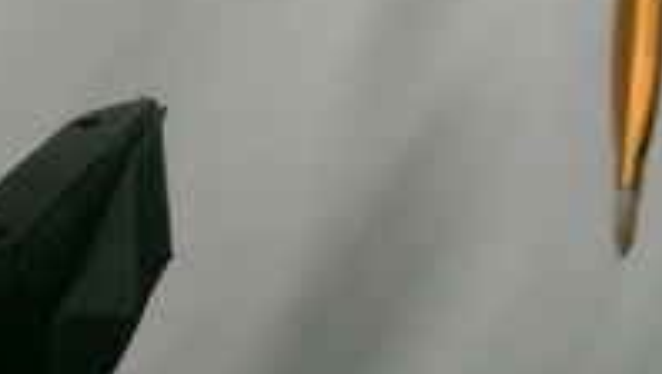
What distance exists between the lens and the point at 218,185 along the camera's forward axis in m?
0.170

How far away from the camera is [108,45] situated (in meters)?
0.168

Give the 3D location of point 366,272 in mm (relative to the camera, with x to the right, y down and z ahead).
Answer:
(8, 19, 171)

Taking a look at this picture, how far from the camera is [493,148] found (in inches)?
6.67

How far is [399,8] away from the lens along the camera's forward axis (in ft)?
0.550

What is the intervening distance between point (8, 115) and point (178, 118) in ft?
0.127

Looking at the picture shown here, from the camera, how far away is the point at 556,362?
172 mm

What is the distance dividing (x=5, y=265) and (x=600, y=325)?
0.469 ft

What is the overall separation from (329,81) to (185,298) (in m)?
0.060

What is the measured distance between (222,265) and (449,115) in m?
0.063

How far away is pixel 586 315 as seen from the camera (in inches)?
6.76

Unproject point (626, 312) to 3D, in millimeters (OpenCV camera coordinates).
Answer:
(70, 29, 172)

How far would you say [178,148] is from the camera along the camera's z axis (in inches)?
6.67

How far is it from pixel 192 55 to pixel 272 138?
2.7 centimetres

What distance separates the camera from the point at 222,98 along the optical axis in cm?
16.9

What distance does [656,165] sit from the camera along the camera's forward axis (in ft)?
0.557

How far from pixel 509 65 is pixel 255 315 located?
0.083 meters

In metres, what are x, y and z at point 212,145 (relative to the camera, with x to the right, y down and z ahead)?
(-0.027, -0.010, 0.169)
